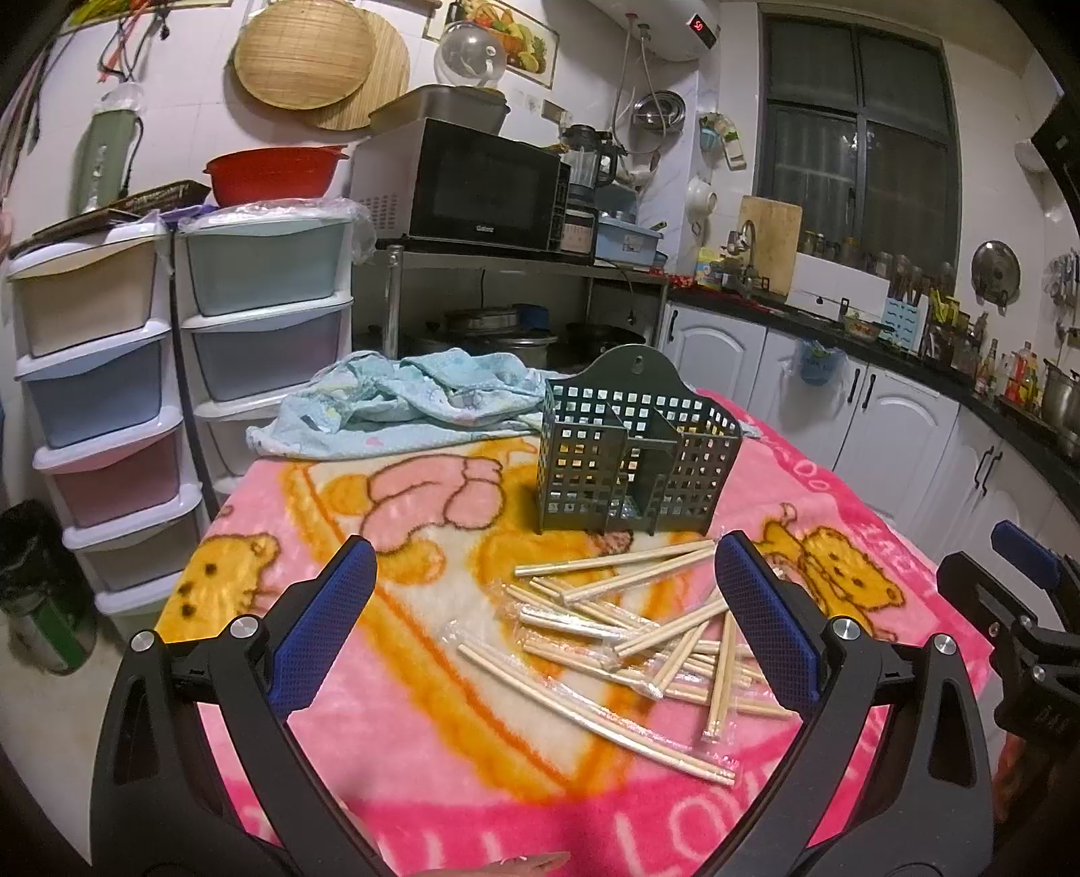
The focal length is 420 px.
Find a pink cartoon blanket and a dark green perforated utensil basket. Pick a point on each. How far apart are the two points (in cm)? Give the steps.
Pink cartoon blanket: at (455, 772), depth ≈ 16.1 cm
Dark green perforated utensil basket: at (635, 452), depth ≈ 35.2 cm
Gap in the image plane ≈ 20.5 cm
Depth gap = 35.2 - 16.1 = 19.1 cm
Total distance = sqrt(gap in the image plane^2 + depth gap^2) = sqrt(20.5^2 + 19.1^2) = 28.0 cm
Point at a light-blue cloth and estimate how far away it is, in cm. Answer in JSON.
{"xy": [369, 403], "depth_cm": 47.8}
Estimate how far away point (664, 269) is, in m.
1.776
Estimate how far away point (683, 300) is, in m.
1.522
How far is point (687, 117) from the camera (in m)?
1.461
